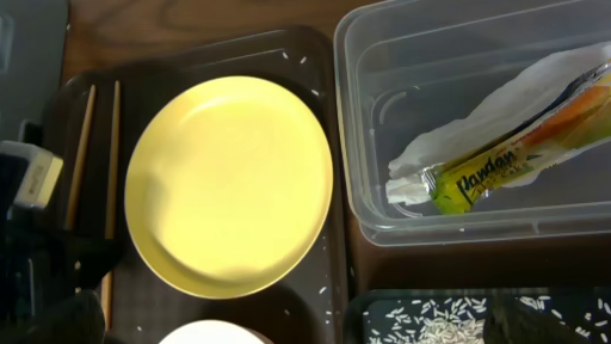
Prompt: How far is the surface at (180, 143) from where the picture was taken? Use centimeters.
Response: 35.1 cm

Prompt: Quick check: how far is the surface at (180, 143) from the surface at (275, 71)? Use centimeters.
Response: 10.8 cm

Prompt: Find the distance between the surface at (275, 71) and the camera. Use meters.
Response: 0.350 m

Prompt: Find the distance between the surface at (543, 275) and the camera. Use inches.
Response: 10.4 in

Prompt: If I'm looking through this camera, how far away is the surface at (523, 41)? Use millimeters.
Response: 282 mm

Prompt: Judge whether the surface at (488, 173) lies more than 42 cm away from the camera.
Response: no

